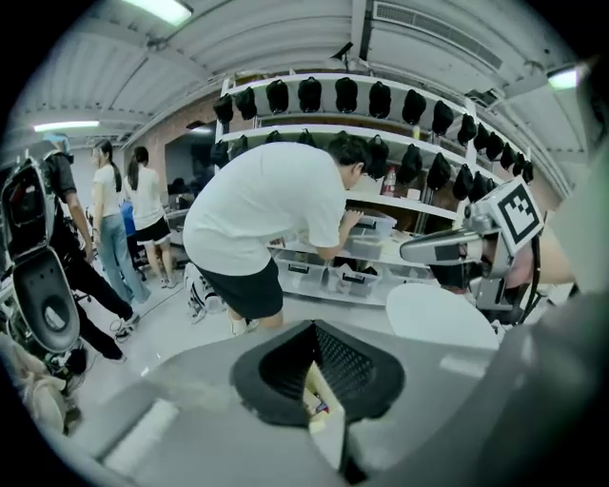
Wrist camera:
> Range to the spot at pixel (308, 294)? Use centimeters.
About 123.1 cm.
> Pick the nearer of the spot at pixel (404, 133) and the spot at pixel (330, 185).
The spot at pixel (330, 185).
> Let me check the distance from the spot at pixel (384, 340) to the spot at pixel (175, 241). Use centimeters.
I get 328.1 cm.
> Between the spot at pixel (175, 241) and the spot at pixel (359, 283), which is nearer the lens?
The spot at pixel (359, 283) is nearer the lens.
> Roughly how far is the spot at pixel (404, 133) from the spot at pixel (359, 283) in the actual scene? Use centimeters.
Approximately 157.4 cm.
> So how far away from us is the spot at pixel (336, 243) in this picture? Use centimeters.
I'd say 53.4 cm.
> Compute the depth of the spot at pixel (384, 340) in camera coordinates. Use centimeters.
Roughly 7.0 cm.
